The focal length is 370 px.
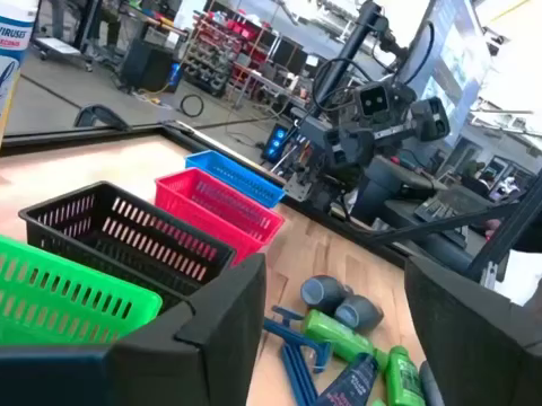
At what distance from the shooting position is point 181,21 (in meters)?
3.819

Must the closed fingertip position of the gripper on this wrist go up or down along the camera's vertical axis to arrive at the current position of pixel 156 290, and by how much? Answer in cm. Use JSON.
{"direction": "down", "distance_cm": 5.4}

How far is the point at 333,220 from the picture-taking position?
872 mm

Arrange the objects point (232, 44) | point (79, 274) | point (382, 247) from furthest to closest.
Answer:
point (232, 44) > point (382, 247) > point (79, 274)

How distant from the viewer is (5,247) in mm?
271

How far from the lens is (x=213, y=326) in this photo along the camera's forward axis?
0.065 metres

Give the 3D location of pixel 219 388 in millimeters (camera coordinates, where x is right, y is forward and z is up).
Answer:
(-9, 67, -34)

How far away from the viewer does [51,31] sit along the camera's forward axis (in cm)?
370.9

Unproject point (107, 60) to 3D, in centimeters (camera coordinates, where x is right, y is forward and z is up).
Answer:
(-171.5, 402.8, 151.0)

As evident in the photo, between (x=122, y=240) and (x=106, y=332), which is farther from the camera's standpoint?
(x=122, y=240)

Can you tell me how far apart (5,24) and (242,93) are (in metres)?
3.872

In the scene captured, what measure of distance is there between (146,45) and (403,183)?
332.7 cm

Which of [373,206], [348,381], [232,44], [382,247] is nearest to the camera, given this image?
[348,381]

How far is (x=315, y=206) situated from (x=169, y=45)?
3.635m

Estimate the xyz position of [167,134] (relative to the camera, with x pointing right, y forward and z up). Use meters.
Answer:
(-0.247, 0.910, 0.165)

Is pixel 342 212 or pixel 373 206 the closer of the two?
pixel 342 212

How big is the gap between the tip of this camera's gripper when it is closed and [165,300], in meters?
0.246

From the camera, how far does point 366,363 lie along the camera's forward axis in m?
0.395

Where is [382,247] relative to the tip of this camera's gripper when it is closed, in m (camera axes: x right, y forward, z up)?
(0.249, 0.753, -0.088)

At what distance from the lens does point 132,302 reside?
290 millimetres

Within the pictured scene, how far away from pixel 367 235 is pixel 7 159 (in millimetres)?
696

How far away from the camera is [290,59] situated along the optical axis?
148.50 inches

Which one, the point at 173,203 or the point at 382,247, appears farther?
the point at 382,247

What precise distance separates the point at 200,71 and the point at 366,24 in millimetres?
2975

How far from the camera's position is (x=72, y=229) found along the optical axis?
1.319 feet

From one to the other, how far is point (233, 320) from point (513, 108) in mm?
4407

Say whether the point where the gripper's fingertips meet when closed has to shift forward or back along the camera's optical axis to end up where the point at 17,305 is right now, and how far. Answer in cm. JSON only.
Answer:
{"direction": "forward", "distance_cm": 17.9}
